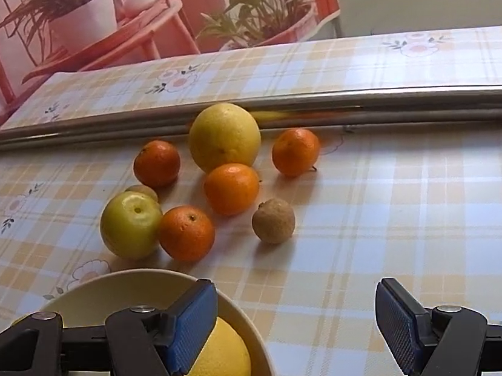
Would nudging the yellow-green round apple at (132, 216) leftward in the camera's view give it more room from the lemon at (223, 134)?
yes
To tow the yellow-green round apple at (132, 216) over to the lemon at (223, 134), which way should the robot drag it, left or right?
right
